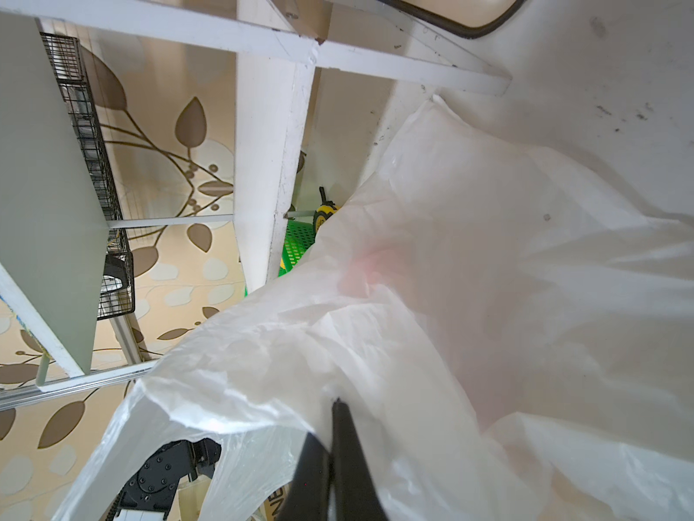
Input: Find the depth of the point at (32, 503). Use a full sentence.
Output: From the lens, the point at (32, 503) is about 64.8 cm away.
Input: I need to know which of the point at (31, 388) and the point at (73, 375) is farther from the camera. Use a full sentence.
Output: When the point at (31, 388) and the point at (73, 375) are compared by camera distance, the farther is the point at (31, 388).
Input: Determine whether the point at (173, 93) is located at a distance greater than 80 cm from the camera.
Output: No
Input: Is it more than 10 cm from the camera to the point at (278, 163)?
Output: Yes
